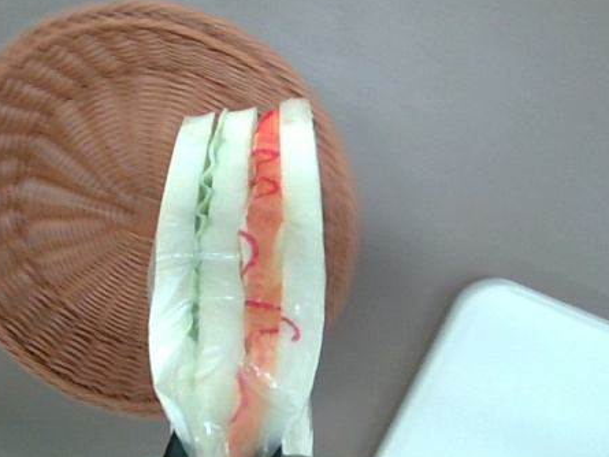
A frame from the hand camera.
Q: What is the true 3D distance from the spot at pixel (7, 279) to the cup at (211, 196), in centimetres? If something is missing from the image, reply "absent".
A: absent
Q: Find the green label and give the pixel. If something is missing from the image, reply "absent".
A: absent
Q: Depth of the sandwich from the viewer, in centimetres? If something is missing from the image, reply "absent".
A: Maybe 13.5 cm.
